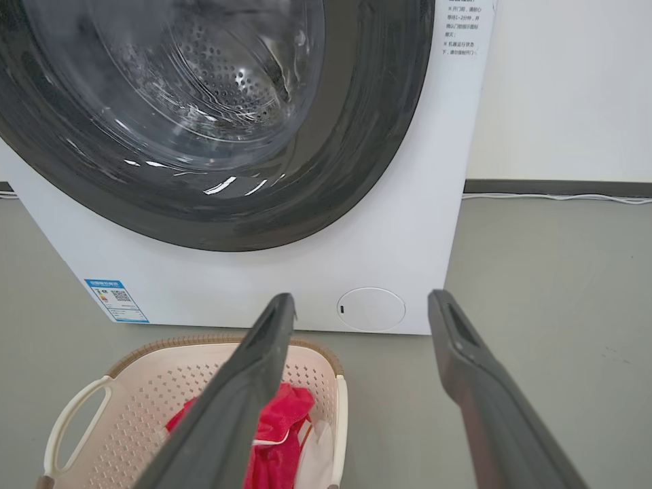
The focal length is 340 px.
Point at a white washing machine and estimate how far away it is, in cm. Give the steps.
Location: (227, 136)
Opposite edges: (1, 167), (465, 167)
Size in the image = 465 - 1 = 464 px
Real size ~ 60.5 cm
Distance = focal length * real size / size in the image = 340 * 60.5 / 464 = 44.3 cm
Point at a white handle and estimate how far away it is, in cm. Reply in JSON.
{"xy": [55, 471], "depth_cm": 32.9}
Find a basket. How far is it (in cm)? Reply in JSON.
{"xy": [161, 375], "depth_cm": 47.2}
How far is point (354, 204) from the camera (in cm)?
42.9
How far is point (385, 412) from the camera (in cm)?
50.3
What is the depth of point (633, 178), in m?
0.909
